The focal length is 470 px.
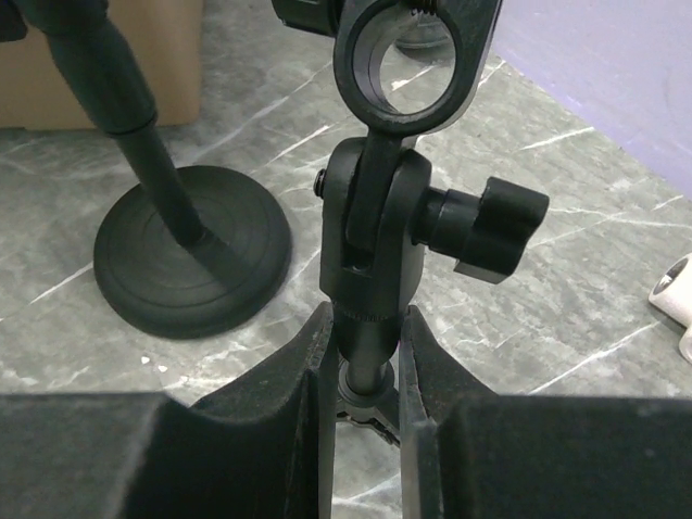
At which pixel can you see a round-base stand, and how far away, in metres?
(191,260), 0.271 metres

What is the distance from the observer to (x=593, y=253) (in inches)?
11.60

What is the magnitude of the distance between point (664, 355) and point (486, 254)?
239 millimetres

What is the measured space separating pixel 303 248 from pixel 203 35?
213 millimetres

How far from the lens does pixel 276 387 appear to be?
0.277ft

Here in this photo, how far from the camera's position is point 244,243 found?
0.277 metres

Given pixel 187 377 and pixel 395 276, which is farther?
pixel 187 377

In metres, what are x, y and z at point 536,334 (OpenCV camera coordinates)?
(0.112, 0.044, 0.268)

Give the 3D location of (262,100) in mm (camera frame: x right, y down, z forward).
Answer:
(-61, -117, 353)

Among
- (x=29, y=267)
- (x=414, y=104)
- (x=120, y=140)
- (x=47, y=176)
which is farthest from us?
(x=414, y=104)

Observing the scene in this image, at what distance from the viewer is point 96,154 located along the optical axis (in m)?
0.326

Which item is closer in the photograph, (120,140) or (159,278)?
(120,140)

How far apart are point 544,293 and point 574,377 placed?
0.172ft

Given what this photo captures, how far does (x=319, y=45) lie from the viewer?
384mm

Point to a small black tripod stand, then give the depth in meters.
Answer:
(377,232), 0.099 meters

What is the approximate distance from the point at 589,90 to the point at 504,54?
0.254 ft

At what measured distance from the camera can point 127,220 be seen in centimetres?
28.4

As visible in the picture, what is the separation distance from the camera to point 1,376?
0.256 metres

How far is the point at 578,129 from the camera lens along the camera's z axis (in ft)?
1.136
